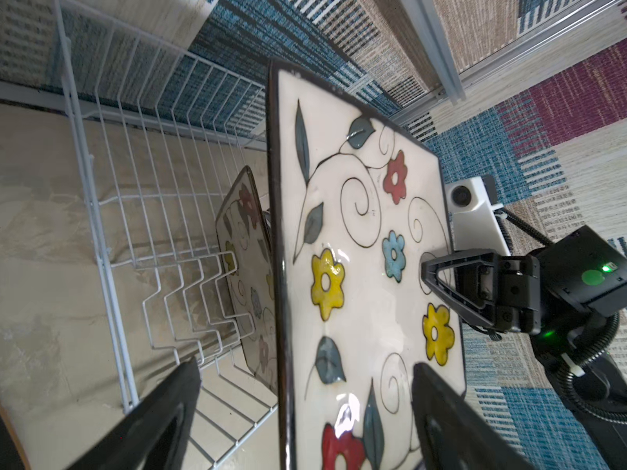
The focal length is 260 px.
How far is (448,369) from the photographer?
0.230 m

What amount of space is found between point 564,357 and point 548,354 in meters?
0.013

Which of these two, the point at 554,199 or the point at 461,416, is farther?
the point at 554,199

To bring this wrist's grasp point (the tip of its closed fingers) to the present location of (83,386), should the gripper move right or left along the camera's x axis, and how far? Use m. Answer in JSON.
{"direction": "left", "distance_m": 0.236}

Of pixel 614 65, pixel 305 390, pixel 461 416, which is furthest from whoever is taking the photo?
pixel 614 65

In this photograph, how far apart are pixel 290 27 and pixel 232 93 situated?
138mm

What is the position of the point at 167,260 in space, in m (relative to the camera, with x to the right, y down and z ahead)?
(-0.207, 0.033, 0.366)

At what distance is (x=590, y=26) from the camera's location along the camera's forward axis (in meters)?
0.524

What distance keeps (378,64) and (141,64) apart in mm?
411

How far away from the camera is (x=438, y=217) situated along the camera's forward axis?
0.251 m

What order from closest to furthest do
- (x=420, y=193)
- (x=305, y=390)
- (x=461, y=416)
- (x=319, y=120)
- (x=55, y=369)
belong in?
(x=461, y=416) < (x=305, y=390) < (x=319, y=120) < (x=420, y=193) < (x=55, y=369)

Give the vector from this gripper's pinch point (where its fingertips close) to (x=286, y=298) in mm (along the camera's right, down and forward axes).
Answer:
(-10, -22, 22)

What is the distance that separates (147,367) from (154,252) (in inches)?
5.24

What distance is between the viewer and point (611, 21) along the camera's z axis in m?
0.508

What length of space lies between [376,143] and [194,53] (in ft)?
1.036

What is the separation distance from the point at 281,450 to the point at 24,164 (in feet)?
1.242

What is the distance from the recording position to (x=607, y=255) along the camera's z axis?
256mm

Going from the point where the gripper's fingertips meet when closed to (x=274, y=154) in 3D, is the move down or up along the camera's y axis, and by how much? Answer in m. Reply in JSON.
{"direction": "up", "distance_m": 0.084}

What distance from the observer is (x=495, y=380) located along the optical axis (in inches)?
26.88

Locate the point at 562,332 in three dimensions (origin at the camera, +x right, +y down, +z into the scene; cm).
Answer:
(26.4, 9.6, 28.7)

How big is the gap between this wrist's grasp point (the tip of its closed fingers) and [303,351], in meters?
0.026

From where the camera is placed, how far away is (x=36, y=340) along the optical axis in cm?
25.1

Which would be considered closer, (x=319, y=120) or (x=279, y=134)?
(x=279, y=134)

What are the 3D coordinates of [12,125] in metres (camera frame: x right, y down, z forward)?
(-0.332, -0.114, 0.277)

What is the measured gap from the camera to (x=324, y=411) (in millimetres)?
127

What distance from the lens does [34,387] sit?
242 millimetres
